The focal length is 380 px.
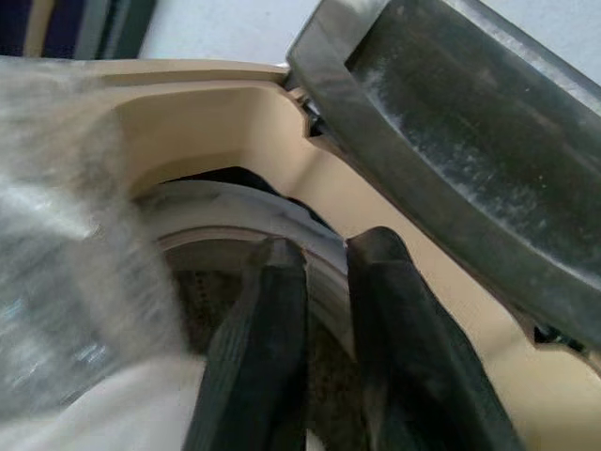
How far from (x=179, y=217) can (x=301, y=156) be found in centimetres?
13.5

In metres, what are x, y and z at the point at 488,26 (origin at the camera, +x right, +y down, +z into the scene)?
(0.170, -0.171, 0.342)

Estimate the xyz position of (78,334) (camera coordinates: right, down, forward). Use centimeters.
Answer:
(-7.4, 3.9, 12.8)

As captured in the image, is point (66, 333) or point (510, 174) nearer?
point (66, 333)

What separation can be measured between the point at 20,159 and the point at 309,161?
0.27 meters

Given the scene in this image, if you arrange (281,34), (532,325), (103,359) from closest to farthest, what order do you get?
(103,359)
(532,325)
(281,34)

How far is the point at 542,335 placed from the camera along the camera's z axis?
334mm

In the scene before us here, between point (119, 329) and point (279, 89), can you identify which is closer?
point (119, 329)

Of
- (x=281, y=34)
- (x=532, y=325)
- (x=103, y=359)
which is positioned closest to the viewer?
(x=103, y=359)

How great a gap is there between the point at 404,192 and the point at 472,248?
3.10 inches

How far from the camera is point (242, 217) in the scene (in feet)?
1.33

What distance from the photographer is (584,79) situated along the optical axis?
1.083ft

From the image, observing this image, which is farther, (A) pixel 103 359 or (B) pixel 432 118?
(B) pixel 432 118

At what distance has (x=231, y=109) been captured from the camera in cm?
34.5

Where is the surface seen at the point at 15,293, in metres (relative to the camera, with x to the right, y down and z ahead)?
(-0.094, 0.025, 0.126)

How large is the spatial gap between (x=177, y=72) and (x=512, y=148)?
0.29 m

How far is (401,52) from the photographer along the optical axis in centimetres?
35.4

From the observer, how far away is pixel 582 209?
32.0 cm

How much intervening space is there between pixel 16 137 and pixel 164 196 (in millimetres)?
199

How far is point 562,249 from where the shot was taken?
0.32 meters

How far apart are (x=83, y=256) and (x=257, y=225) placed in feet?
0.88

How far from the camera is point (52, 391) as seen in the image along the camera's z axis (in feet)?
0.38

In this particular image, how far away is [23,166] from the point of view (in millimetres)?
151
